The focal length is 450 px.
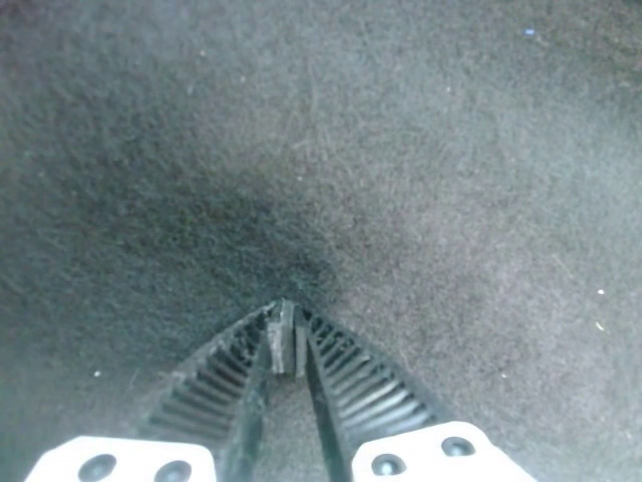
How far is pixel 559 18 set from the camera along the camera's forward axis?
0.13 m

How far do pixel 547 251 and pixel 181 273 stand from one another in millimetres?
111

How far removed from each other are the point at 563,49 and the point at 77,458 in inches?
6.05

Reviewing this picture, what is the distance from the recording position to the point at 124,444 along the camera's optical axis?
0.08 meters

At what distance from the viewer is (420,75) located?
12.9cm

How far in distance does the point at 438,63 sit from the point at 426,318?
0.08 m

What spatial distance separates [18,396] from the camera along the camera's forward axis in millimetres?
130

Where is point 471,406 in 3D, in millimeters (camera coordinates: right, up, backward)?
(46, -54, -148)

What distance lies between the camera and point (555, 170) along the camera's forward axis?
0.14 metres

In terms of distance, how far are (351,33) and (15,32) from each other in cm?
9.0

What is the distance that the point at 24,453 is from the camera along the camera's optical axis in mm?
132

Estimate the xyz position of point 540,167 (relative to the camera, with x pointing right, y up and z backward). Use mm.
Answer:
(63, 22, -136)

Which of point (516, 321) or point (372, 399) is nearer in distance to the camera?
point (372, 399)

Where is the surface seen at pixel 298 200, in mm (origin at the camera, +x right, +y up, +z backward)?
(-10, 12, -137)

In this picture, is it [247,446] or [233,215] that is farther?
[233,215]

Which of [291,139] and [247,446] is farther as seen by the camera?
[291,139]

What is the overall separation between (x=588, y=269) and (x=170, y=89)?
0.445 ft

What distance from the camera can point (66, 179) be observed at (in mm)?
128

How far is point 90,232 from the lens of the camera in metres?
0.13

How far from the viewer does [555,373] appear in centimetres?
14.0
